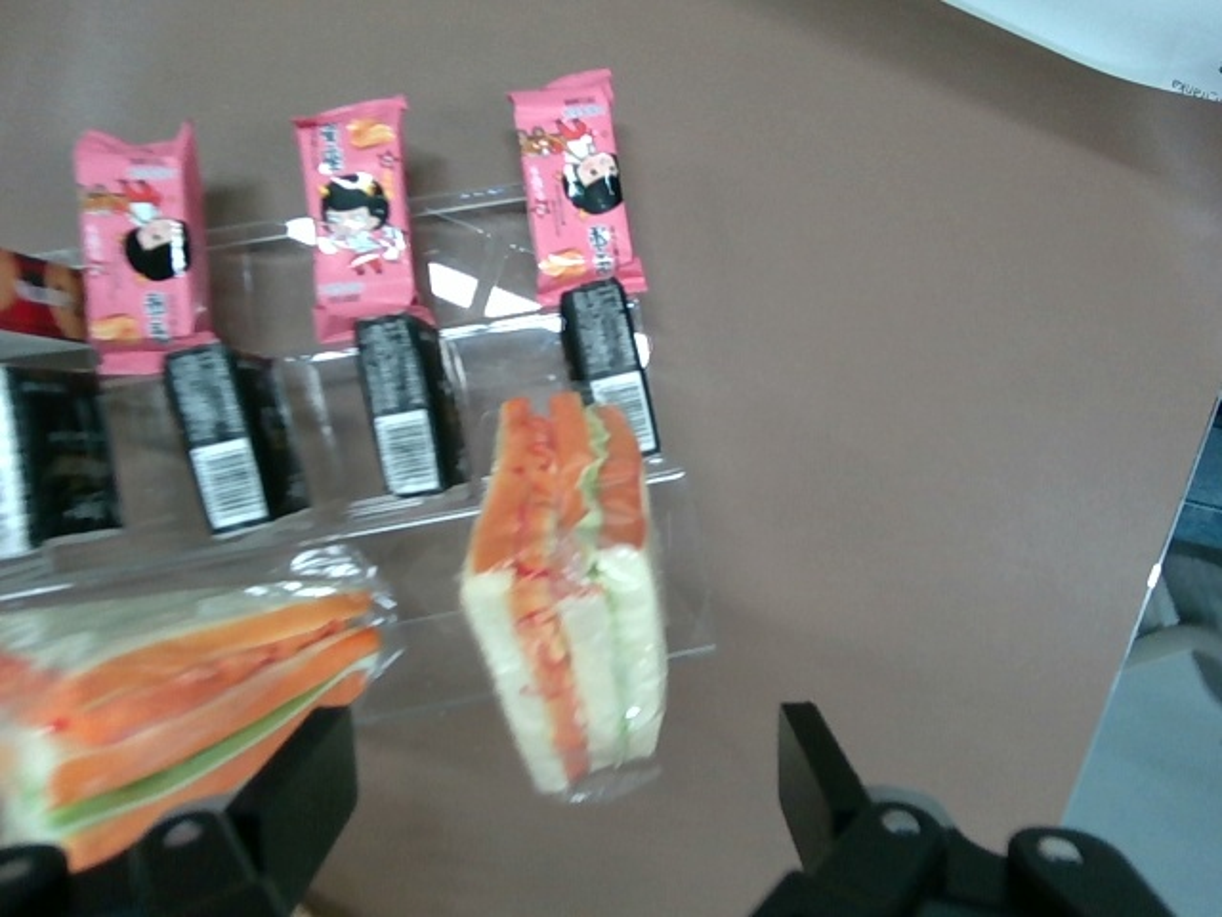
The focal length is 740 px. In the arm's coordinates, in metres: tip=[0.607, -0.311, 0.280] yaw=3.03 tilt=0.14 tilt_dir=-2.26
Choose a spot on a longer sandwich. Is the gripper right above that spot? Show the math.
Longer sandwich: pixel (562, 606)
Spot straight below the gripper: (572, 649)
Gap right in the picture ≈ -0.003 m
Gap up in the picture ≈ 0.015 m
Picture right, in the arm's axes = (cos(yaw), sin(yaw)) = (cos(3.03), sin(3.03)) = (-0.994, 0.111)
Picture up, in the arm's axes = (-sin(yaw), cos(yaw)) = (-0.111, -0.994)
Move = gap right × picture right + gap up × picture up = -0.003 × (-0.994, 0.111) + 0.015 × (-0.111, -0.994) = (0.001, -0.015) m
Goal = tip + move = (0.607, -0.311) + (0.001, -0.015) = (0.608, -0.326) m
Distance to move = √(0.001² + (-0.015)²) = 0.015 m
Lined up (within 0.02 m)? 0.015 < 0.02, so yes
